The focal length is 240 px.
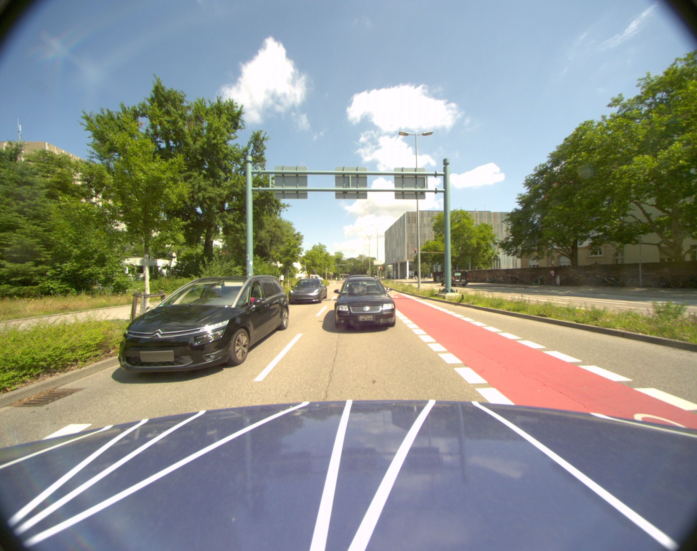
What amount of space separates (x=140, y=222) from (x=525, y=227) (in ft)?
109

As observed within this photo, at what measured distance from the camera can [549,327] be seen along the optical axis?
6.70 meters

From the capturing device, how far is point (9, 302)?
1101 centimetres

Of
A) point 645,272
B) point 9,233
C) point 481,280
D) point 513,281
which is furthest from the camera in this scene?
point 481,280

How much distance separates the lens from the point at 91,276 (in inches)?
503

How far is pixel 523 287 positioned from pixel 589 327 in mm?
26939

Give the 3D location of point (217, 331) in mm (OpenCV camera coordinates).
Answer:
(-2201, 889, 4068)

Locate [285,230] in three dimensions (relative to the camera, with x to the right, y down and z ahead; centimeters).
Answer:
(-1009, -750, 3854)

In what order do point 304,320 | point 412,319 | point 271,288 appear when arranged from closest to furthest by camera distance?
point 271,288, point 412,319, point 304,320

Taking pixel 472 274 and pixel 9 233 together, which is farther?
pixel 472 274

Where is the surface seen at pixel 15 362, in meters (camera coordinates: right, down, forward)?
(-4.83, 1.22, 3.54)

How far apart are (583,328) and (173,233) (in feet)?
36.4

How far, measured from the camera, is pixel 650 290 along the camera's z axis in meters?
19.7

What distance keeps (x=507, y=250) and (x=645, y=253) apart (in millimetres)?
13613

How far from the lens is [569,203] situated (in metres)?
23.3

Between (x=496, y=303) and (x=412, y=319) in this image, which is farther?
(x=496, y=303)

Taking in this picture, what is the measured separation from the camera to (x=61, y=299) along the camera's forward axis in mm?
11856

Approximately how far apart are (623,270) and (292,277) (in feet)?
145

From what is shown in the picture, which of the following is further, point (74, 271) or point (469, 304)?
point (74, 271)

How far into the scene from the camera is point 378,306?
6516 mm

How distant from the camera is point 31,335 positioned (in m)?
4.80

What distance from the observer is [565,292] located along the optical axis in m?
22.2

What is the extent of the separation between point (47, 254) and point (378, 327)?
58.3 feet
